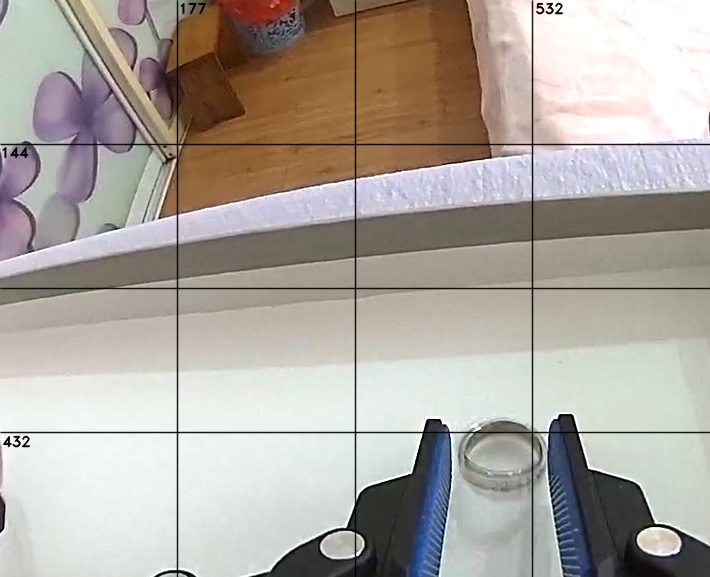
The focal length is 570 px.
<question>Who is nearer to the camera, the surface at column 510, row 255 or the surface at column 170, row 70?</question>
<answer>The surface at column 510, row 255 sits closer.</answer>
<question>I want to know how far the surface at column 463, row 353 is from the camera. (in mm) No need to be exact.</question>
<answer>It's about 156 millimetres away.</answer>
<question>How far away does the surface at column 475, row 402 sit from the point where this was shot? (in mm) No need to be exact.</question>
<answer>I'd say 148 millimetres.</answer>
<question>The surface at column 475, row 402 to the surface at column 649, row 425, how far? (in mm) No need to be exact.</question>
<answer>I get 47 millimetres.</answer>
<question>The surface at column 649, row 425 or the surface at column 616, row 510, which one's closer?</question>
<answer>the surface at column 616, row 510</answer>
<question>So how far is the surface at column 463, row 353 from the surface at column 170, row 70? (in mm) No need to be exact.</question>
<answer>1538 millimetres or so.</answer>
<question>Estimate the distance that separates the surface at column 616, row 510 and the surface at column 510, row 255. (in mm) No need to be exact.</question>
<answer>Somewhere around 92 millimetres.</answer>
